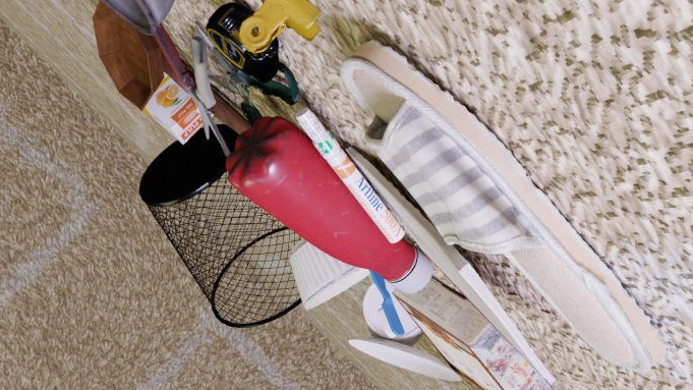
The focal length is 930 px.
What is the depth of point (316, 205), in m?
0.81
